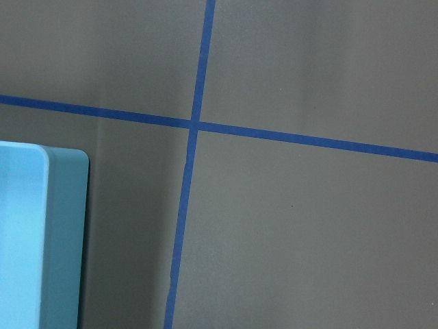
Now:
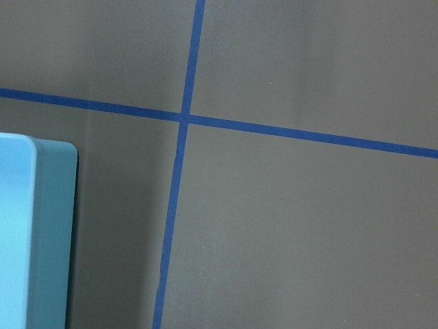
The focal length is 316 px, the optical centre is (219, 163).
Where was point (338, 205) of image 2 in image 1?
[349, 211]
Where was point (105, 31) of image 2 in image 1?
[115, 39]
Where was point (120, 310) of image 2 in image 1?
[130, 316]
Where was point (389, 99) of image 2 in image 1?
[401, 104]
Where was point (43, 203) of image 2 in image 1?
[55, 211]
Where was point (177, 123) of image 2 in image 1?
[187, 130]
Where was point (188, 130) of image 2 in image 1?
[198, 137]
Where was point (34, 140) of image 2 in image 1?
[46, 148]
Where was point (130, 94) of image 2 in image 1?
[140, 101]
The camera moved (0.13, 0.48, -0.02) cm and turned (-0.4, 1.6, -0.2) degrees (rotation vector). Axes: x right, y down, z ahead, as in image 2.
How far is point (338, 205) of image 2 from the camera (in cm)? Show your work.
In image 1: (349, 211)
Lens distortion: small
Corrected for the turn = (349, 211) rotated by (0.4, -1.6, 0.2) degrees = (339, 209)
Disparity in y = 209 - 205 = 4 px, too small to triangulate
Depth ≈ 38.1 cm
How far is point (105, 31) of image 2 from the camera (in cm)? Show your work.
In image 1: (115, 39)
Lens distortion: small
Corrected for the turn = (115, 39) rotated by (0.4, -1.6, 0.2) degrees = (105, 35)
Disparity in y = 35 - 31 = 4 px, too small to triangulate
Depth ≈ 36.0 cm
